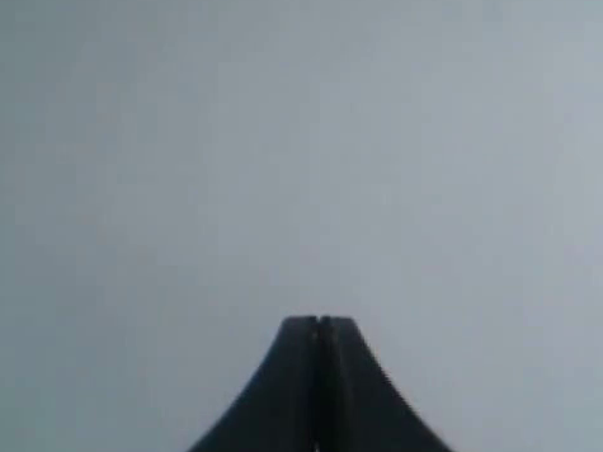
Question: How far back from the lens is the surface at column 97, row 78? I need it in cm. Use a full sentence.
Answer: Along the camera's viewing axis, the surface at column 97, row 78 is 48.3 centimeters out.

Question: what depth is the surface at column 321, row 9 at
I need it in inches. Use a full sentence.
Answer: The surface at column 321, row 9 lies at roughly 18.8 inches from the camera.

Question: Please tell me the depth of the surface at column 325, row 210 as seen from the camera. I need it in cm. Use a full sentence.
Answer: The surface at column 325, row 210 lies at roughly 46.1 centimeters from the camera.

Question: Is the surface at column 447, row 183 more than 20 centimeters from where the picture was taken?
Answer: Yep.

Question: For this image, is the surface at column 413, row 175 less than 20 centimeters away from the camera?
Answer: Nope.

